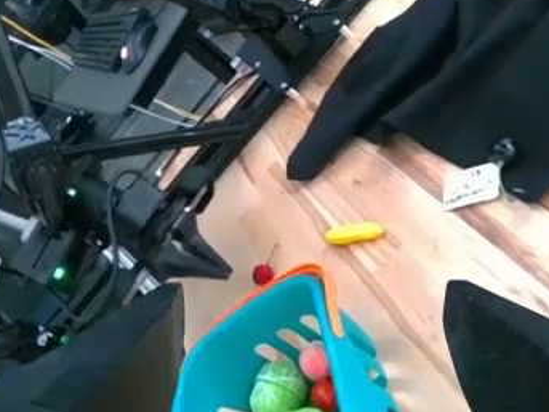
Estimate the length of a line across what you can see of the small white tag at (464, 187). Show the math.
Actual size ≈ 4.8 cm
Endpoints: (443, 193), (499, 179)
Apparent size = √((499 − 443)² + (193 − 179)²) = 58 px
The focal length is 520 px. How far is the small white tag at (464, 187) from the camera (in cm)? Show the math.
Distance from the camera = focal length × actual size ÷ apparent size = 520 × 4.8 ÷ 58 = 43.0 cm
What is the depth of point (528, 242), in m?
0.383
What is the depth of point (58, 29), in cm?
295.7
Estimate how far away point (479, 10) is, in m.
0.488
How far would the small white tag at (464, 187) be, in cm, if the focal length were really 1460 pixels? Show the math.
Distance from the camera = focal length × actual size ÷ apparent size = 1460 × 4.8 ÷ 58 = 120.8 cm
